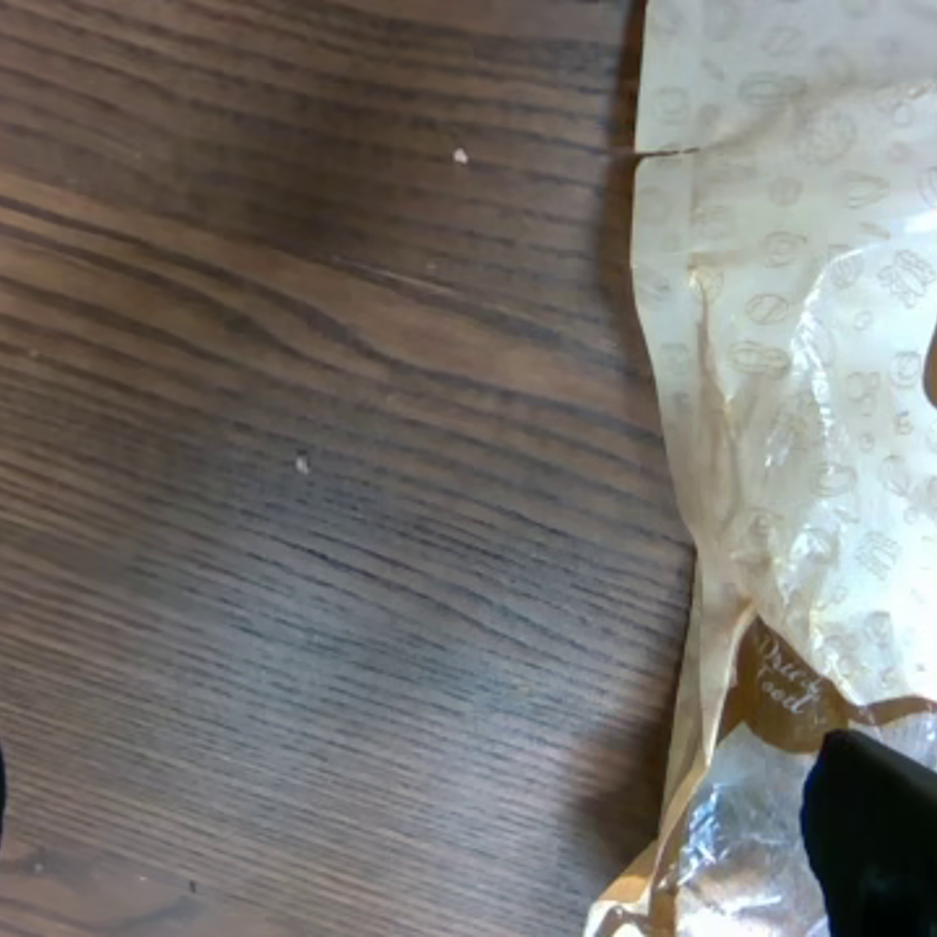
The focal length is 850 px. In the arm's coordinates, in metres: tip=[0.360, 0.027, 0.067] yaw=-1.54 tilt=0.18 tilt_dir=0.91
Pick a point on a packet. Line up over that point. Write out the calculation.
Packet: at (930, 180)
Where the gripper would land: (439, 515)
Error right in the picture ≈ 0.066 m
Error up in the picture ≈ 0.063 m
Picture right, in the arm's axes = (cos(yaw), sin(yaw)) = (cos(-1.54), sin(-1.54)) = (0.031, -1.000)
Picture up, in the arm's axes = (-sin(yaw), cos(yaw)) = (1.000, 0.031)
Move = error right · picture right + error up · picture up = 0.066 · (0.031, -1.000) + 0.063 · (1.000, 0.031) = (0.065, -0.064) m
Target = tip + move = (0.360, 0.027) + (0.065, -0.064) = (0.425, -0.037) m
Length of the move = √(0.065² + (-0.064)²) = 0.091 m
Lined up to begin with (within 0.02 m)? 0.091 ≥ 0.02, so no
